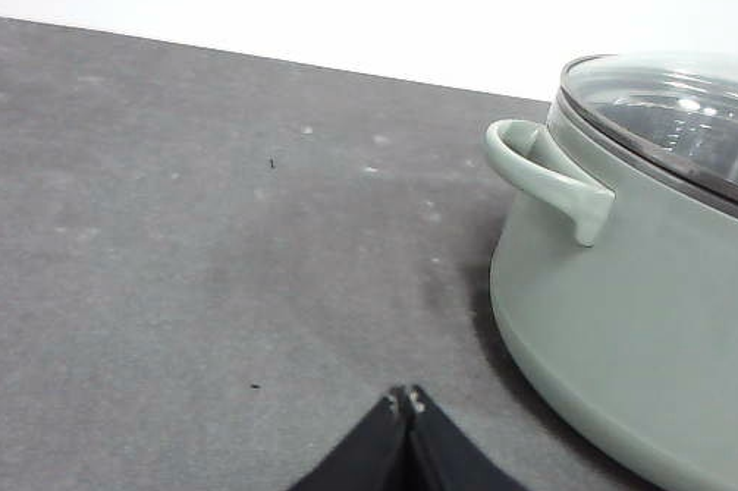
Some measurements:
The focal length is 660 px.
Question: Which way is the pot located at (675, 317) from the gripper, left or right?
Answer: I'm going with right.

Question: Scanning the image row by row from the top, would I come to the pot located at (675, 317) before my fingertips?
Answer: Yes.

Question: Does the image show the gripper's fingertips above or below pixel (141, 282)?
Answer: In the image, the gripper's fingertips are below pixel (141, 282).

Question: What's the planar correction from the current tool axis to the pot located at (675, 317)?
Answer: The gripper should go 10.0cm to the right and 3.0cm down.

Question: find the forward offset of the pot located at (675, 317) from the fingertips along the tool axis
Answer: It's 11.0cm.

